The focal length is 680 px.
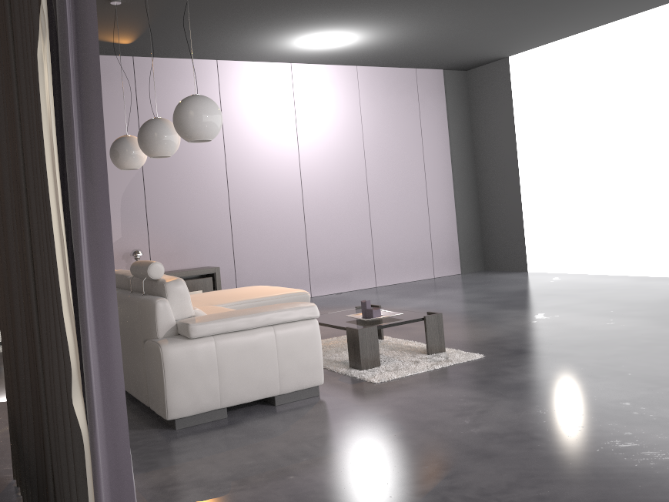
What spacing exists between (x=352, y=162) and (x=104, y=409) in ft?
24.3

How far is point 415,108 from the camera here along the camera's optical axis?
31.4 feet

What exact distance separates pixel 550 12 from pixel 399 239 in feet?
11.7

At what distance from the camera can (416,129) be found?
9.58m

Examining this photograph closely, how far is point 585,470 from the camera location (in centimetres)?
260

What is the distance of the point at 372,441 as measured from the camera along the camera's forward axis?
3125 millimetres

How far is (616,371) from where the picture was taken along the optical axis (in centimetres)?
394

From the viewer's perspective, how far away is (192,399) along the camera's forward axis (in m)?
3.57

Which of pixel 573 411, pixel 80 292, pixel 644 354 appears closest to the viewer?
pixel 80 292

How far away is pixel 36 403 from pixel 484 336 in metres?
3.71

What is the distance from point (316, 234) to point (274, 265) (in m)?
0.71

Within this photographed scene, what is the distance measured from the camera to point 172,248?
7.81m

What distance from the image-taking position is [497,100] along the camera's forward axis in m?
9.62

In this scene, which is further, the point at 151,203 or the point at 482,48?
the point at 482,48

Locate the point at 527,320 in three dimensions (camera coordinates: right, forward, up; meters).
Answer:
(1.62, 5.78, -0.58)

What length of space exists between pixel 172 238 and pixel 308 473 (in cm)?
540

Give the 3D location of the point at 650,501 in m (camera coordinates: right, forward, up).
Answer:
(1.04, 2.30, -0.82)

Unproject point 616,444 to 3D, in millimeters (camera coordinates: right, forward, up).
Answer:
(1146, 2827, -785)

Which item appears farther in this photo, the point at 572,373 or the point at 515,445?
the point at 572,373

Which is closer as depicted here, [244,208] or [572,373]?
[572,373]

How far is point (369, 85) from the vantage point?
30.1ft

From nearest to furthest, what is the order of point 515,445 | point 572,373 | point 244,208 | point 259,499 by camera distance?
point 259,499, point 515,445, point 572,373, point 244,208

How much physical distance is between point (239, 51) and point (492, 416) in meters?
5.72
